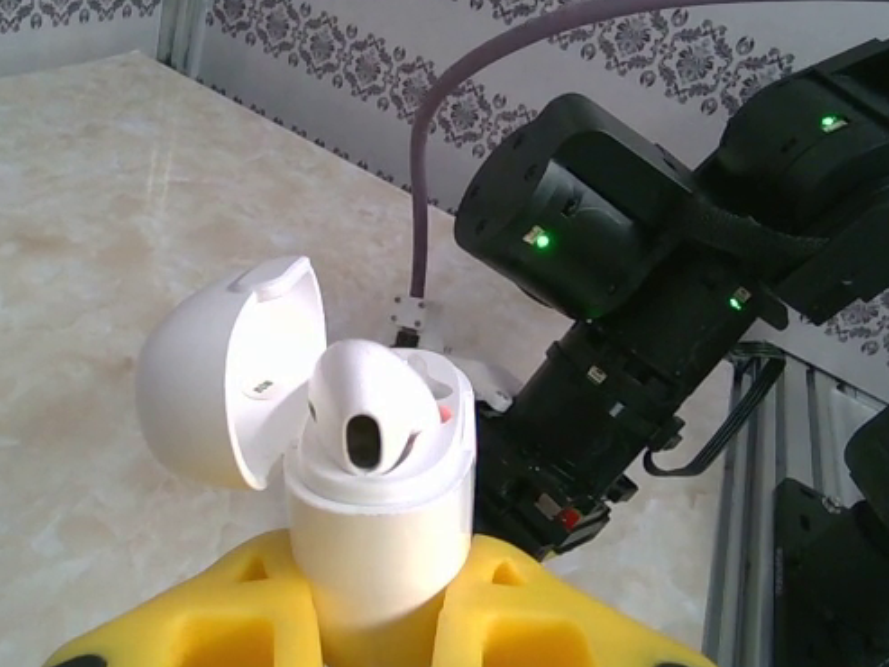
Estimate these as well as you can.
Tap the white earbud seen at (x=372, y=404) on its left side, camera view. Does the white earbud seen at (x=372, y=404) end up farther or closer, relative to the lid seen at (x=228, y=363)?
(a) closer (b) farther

b

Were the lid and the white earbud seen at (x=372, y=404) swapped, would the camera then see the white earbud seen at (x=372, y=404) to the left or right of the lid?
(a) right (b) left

b

